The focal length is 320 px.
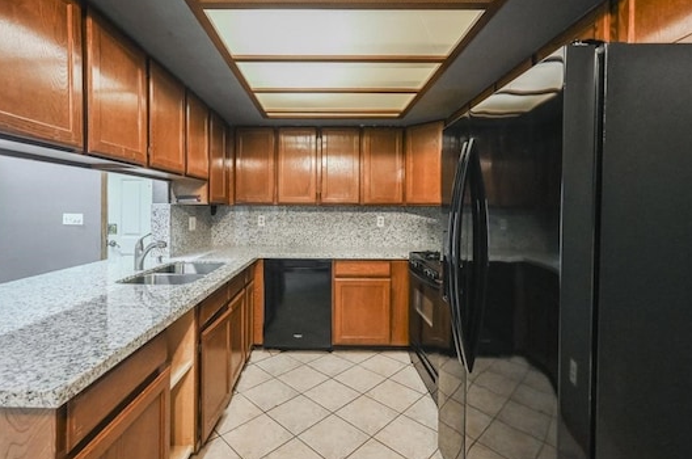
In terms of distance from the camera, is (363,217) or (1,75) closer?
(1,75)

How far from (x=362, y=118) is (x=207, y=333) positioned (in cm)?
223

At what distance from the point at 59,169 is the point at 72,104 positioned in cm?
233

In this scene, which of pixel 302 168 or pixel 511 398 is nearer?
pixel 511 398

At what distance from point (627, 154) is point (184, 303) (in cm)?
154

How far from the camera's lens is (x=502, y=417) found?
1.10 meters

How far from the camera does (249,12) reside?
51.5 inches

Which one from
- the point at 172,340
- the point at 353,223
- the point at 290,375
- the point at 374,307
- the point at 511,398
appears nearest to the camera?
the point at 511,398

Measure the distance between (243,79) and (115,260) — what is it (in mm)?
1668

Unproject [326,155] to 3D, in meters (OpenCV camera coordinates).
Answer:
(-0.21, -0.78, 3.24)

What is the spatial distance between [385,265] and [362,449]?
1483 millimetres

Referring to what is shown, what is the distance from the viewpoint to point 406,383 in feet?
8.29

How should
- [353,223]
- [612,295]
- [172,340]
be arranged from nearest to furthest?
[612,295] → [172,340] → [353,223]

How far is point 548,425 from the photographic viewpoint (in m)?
0.90

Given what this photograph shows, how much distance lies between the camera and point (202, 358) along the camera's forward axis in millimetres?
1641

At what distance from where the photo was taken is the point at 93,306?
50.1 inches

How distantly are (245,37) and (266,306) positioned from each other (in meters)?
2.19

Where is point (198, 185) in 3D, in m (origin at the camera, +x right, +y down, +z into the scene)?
(-1.26, -0.38, 2.57)

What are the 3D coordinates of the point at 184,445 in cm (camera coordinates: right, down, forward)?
(-84, 110, 164)

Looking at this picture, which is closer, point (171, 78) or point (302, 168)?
point (171, 78)

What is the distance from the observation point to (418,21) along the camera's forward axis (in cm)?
144

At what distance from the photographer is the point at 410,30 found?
1.50 meters

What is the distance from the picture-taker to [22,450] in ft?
2.38
